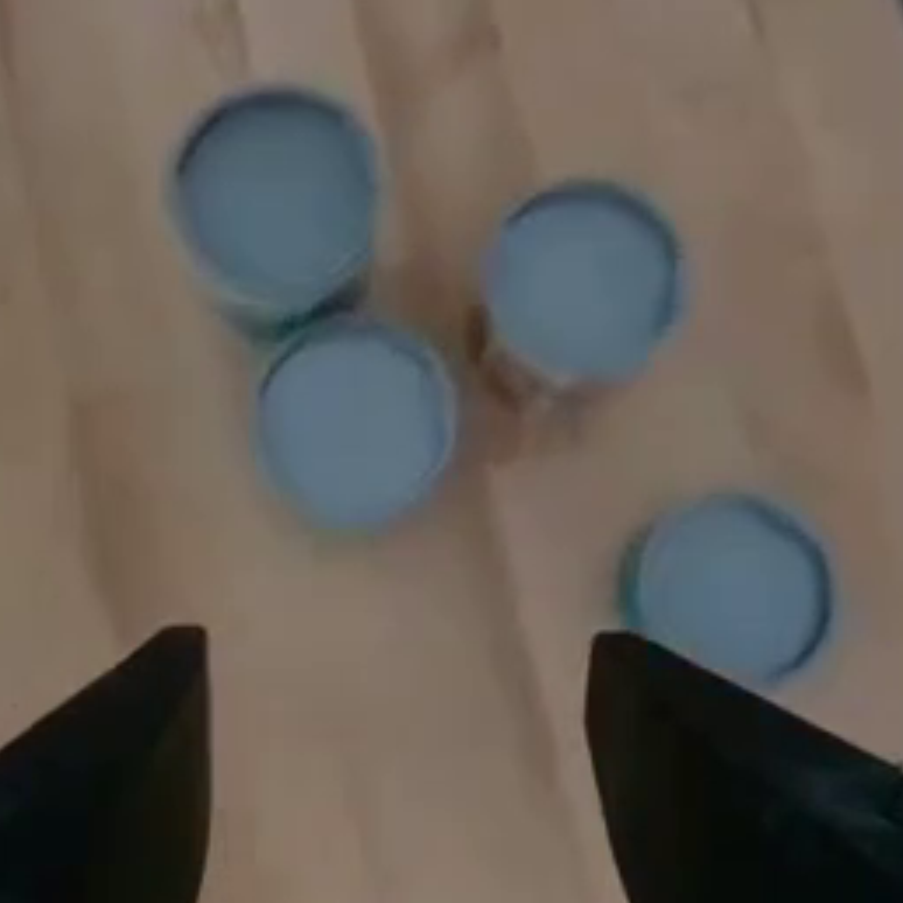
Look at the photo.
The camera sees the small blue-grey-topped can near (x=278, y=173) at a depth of 13 inches.
